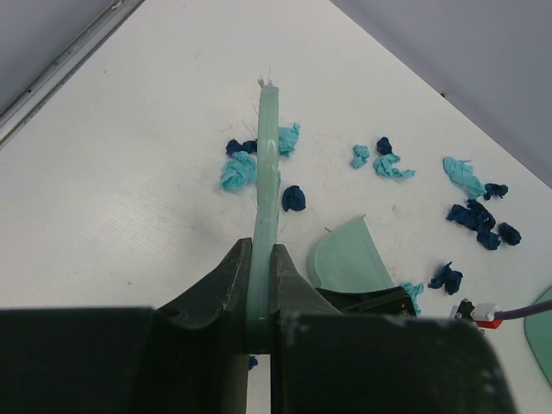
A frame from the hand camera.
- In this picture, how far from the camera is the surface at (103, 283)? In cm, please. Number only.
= 38.8
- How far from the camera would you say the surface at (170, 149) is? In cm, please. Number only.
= 44.2
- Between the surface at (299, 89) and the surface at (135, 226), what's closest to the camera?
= surface at (135, 226)
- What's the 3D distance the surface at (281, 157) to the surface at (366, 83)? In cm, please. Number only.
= 21.4
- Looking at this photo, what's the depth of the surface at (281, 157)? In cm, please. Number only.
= 49.5
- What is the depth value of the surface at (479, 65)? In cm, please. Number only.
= 56.2
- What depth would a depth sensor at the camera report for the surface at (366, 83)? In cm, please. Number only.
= 57.1
